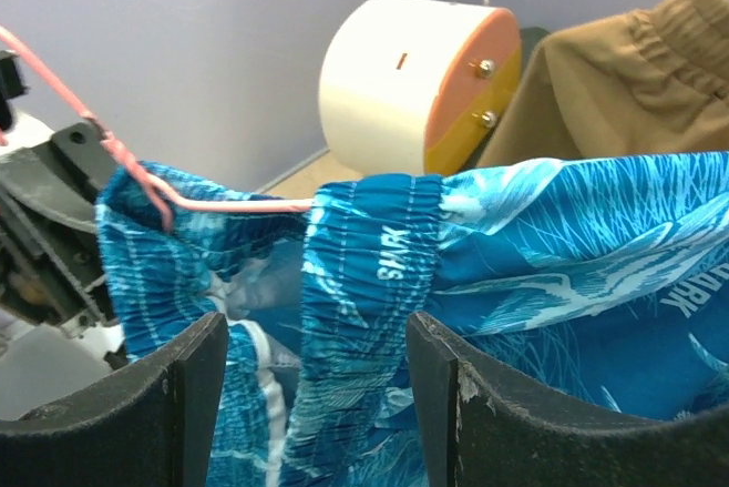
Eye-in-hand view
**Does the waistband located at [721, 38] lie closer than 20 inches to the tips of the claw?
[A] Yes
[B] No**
A

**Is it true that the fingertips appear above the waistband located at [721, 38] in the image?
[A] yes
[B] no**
B

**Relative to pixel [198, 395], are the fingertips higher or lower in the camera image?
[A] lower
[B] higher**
B

